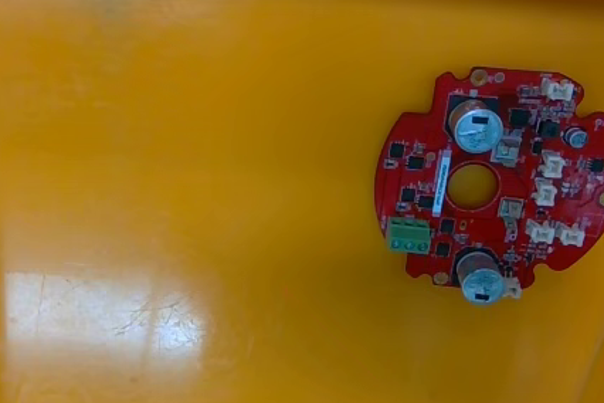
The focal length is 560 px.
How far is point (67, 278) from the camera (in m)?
0.24
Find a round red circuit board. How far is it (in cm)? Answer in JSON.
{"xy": [547, 195], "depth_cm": 21.1}
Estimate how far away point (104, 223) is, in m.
0.23
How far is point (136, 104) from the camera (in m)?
0.21
